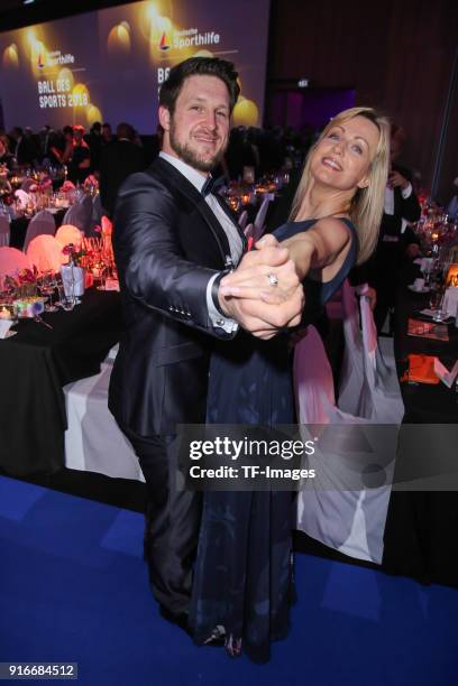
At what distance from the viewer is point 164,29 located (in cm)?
1127

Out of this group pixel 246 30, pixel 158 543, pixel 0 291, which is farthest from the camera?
pixel 246 30

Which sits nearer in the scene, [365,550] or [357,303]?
[365,550]

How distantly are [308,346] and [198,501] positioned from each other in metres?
0.92

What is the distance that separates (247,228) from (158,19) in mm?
9912

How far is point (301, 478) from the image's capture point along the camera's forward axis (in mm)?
2004

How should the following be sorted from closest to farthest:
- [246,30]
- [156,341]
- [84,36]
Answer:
1. [156,341]
2. [246,30]
3. [84,36]

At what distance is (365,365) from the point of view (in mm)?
2129

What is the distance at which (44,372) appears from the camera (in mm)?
2061

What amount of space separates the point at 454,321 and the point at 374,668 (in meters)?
1.71

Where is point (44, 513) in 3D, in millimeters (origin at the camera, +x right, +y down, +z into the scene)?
(-875, 811, 2211)

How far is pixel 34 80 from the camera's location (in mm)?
14914

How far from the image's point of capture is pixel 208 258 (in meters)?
1.23

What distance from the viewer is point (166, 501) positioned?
1474mm

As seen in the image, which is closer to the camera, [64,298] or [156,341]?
[156,341]

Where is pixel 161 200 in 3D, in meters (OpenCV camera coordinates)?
(-0.16, -0.34, 1.12)

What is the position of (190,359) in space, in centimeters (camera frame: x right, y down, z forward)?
(-11, 5, 133)

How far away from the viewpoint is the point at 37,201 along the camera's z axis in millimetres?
5391

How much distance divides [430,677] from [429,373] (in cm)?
108

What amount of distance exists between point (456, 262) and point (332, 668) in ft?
7.26

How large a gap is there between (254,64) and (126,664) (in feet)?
36.5

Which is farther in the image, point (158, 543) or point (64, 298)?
point (64, 298)

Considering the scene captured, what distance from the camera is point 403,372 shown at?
199cm
